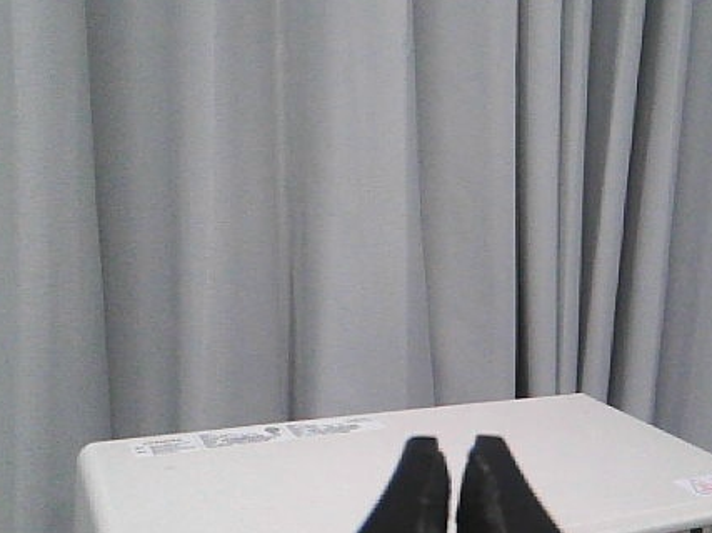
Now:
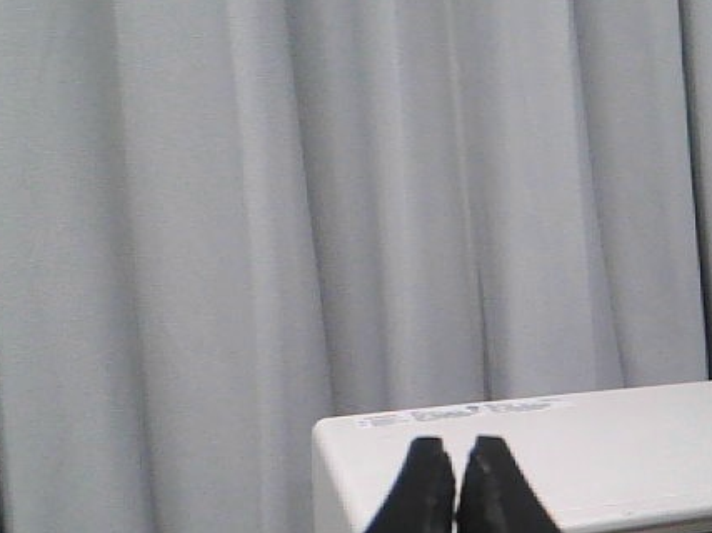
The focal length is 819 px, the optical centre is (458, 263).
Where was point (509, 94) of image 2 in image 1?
[334, 81]
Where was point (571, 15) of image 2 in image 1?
[405, 4]
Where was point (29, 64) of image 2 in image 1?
out of view
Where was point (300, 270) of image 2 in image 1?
[77, 260]
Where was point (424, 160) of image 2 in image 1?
[234, 144]
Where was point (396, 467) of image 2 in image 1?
[176, 511]
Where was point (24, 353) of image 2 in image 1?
out of view
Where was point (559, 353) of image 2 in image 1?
[371, 361]
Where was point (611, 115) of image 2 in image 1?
[440, 114]
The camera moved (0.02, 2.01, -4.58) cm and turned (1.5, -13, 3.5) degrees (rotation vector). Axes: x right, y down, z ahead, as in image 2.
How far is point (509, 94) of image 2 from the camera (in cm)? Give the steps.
Match in image 1: (334, 81)
Lens distortion: small
Corrected for the turn = (334, 81) rotated by (-1.5, 13, -3.5) degrees = (511, 107)
Disparity in y = 107 − 94 = 13 px
Pixels from centre = 107 − 263 = -156 px
Depth = (focal length × move down − pixels from centre × move ahead) ÷ disparity = (819 × 2.01 − (-156) × (-4.58)) ÷ 13 = (1646.19 − 714.48) ÷ 13 = 931.71 ÷ 13 = 71.7 cm
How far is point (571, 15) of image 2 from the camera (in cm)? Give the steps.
Match in image 1: (405, 4)
Lens distortion: small
Corrected for the turn = (405, 4) rotated by (-1.5, 13, -3.5) degrees = (576, 23)
Disparity in y = 23 − 15 = 8 px, too small to triangulate
Depth by eye ≈ 72.2 cm
